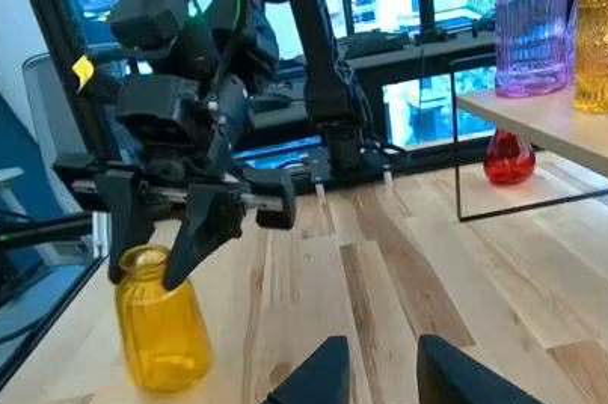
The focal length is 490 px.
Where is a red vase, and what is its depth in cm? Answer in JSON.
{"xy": [510, 153], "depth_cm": 66.0}
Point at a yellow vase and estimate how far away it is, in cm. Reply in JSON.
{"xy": [162, 321], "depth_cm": 34.5}
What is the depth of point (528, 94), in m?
0.458
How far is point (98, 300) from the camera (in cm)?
56.0
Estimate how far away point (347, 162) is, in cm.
77.6
